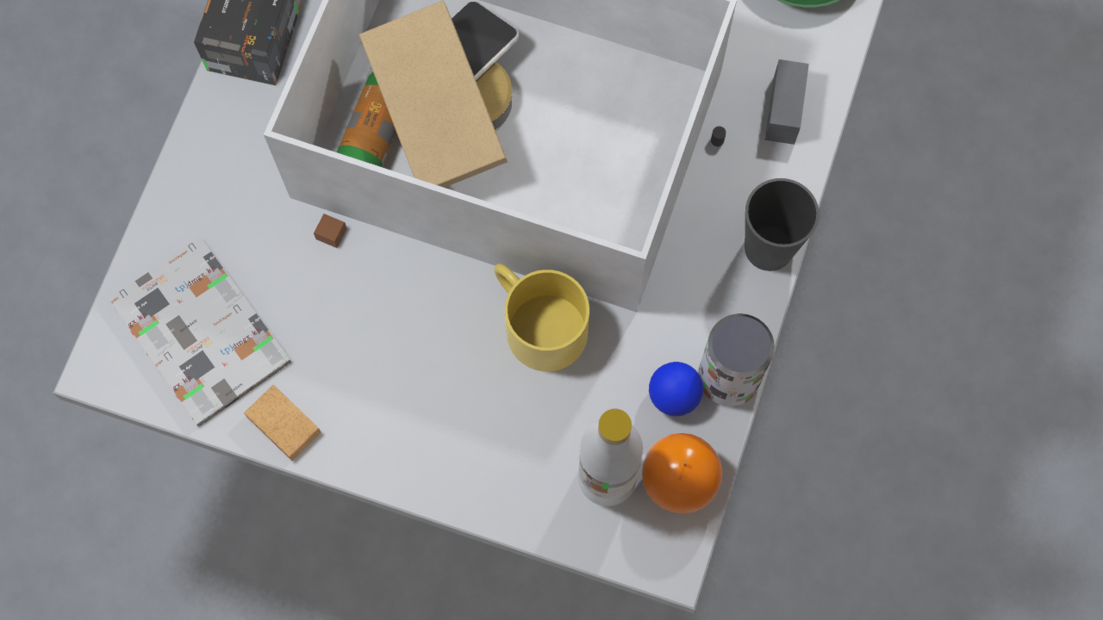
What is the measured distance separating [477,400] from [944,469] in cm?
103.5

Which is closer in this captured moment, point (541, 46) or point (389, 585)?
point (541, 46)

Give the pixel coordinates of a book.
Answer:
[199, 331]

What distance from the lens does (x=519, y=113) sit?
5.914 ft

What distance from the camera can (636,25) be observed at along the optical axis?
1.774 meters

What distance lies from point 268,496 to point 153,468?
183 mm

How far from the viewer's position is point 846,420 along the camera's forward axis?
8.197ft

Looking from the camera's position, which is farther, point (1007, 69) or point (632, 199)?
point (1007, 69)

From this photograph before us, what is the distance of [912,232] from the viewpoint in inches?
102.05

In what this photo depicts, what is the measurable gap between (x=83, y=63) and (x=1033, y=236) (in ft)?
5.169

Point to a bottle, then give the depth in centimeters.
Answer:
(610, 459), 151.2 centimeters

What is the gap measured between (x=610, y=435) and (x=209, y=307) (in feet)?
1.667

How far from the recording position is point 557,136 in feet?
5.886

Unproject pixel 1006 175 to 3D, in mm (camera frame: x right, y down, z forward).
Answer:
(736, -218, 2622)

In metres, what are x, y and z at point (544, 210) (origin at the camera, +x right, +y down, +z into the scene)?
(-0.008, -0.108, 1.767)

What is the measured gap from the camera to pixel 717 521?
65.58 inches

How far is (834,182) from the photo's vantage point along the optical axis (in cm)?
261.9

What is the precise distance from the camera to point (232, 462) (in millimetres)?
2480

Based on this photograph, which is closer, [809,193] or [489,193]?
[809,193]
